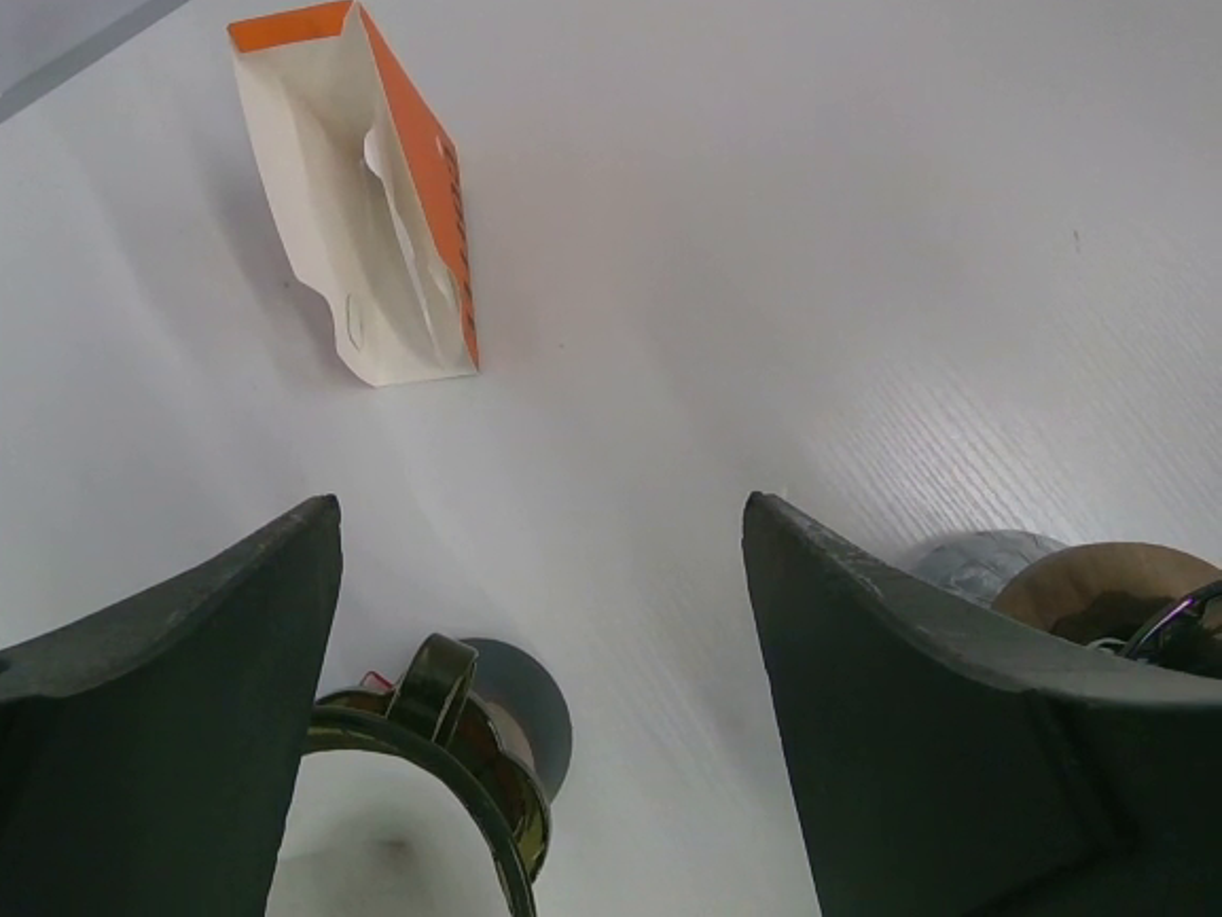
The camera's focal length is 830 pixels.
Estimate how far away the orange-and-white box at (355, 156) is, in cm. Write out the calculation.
Actual size ≈ 17.7 cm
Edge pixels: (315, 7), (416, 379)
Size in pixels = √((416 - 315)² + (379 - 7)²) = 385 px
Depth = focal length · actual size / size in pixels = 830 · 17.7 / 385 = 38.2 cm
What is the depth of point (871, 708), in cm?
9.2
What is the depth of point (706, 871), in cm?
37.4
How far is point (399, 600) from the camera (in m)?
0.41
